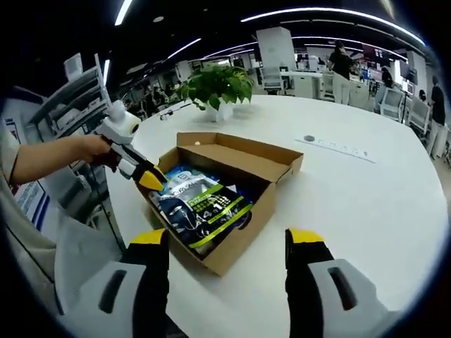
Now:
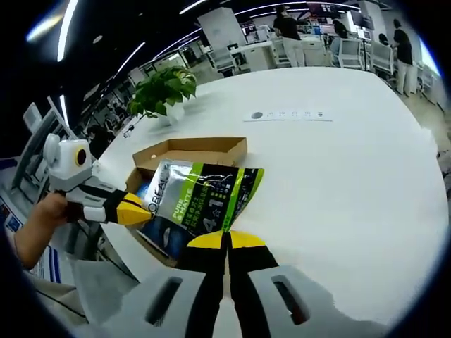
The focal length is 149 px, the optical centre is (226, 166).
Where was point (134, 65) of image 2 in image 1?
[183, 58]
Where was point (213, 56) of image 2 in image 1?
[264, 73]
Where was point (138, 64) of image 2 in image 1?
[188, 58]
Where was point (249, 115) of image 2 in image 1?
[302, 136]
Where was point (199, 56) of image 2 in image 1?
[248, 69]
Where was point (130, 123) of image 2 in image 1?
[169, 108]
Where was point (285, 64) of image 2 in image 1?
[329, 100]
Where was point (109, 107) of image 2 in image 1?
[149, 89]
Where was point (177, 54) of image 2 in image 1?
[227, 61]
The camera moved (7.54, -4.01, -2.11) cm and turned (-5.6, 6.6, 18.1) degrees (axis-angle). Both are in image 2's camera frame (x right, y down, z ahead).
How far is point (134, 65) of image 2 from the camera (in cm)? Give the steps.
Match in image 1: (183, 58)
Lens distortion: too large to triangulate
Estimated depth ≈ 428.5 cm
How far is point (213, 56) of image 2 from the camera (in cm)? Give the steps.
Match in image 1: (264, 73)
Lens distortion: too large to triangulate
Estimated depth ≈ 261.7 cm
